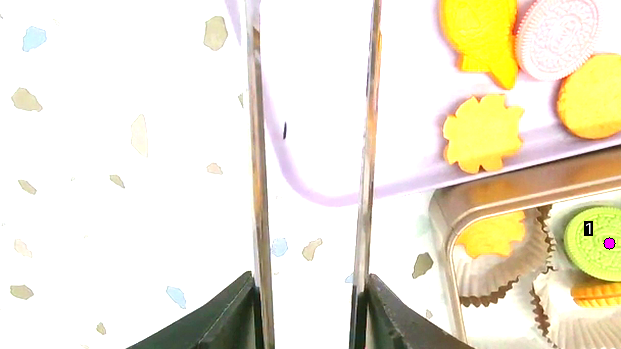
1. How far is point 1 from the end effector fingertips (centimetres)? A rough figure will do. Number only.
18
